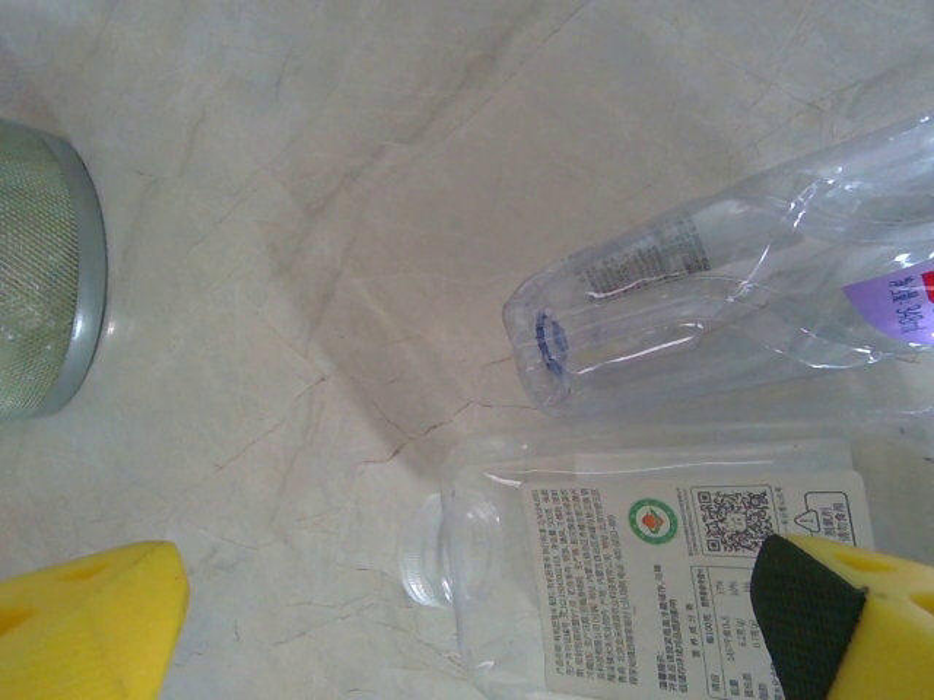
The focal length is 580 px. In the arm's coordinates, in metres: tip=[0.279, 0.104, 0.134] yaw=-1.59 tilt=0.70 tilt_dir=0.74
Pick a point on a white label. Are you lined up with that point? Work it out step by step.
White label: at (644, 557)
Spot straight below the gripper: (604, 486)
Error right in the image ≈ 0.010 m
Error up in the image ≈ -0.019 m
Image right, in the arm's axes = (cos(yaw), sin(yaw)) = (cos(-1.59), sin(-1.59)) = (-0.019, -1.000)
Image up, in the arm's axes = (-sin(yaw), cos(yaw)) = (1.000, -0.019)
Move = error right * image right + error up * image up = 0.010 * (-0.019, -1.000) + (-0.019) * (1.000, -0.019) = (-0.019, -0.010) m
New position = tip + move = (0.279, 0.104) + (-0.019, -0.010) = (0.260, 0.094) m
Length of the move = sqrt((-0.019)^2 + (-0.010)^2) = 0.021 m
Lined up (within 0.02 m)? 0.021 >= 0.02, so no
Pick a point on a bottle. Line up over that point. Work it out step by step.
Bottle: at (780, 277)
Spot straight below the gripper: (604, 486)
Error right in the image ≈ 0.042 m
Error up in the image ≈ 0.060 m
Image right, in the arm's axes = (cos(yaw), sin(yaw)) = (cos(-1.59), sin(-1.59)) = (-0.019, -1.000)
Image up, in the arm's axes = (-sin(yaw), cos(yaw)) = (1.000, -0.019)
Move = error right * image right + error up * image up = 0.042 * (-0.019, -1.000) + 0.060 * (1.000, -0.019) = (0.059, -0.043) m
New position = tip + move = (0.279, 0.104) + (0.059, -0.043) = (0.338, 0.061) m
Length of the move = sqrt(0.059^2 + (-0.043)^2) = 0.073 m
Lined up to begin with (within 0.02 m)? 0.073 >= 0.02, so no
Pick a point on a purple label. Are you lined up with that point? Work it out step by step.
Purple label: at (896, 299)
Spot straight below the gripper: (604, 486)
Error right in the image ≈ 0.065 m
Error up in the image ≈ 0.046 m
Image right, in the arm's axes = (cos(yaw), sin(yaw)) = (cos(-1.59), sin(-1.59)) = (-0.019, -1.000)
Image up, in the arm's axes = (-sin(yaw), cos(yaw)) = (1.000, -0.019)
Move = error right * image right + error up * image up = 0.065 * (-0.019, -1.000) + 0.046 * (1.000, -0.019) = (0.045, -0.066) m
New position = tip + move = (0.279, 0.104) + (0.045, -0.066) = (0.324, 0.038) m
Length of the move = sqrt(0.045^2 + (-0.066)^2) = 0.080 m
Lined up (within 0.02 m)? 0.080 >= 0.02, so no
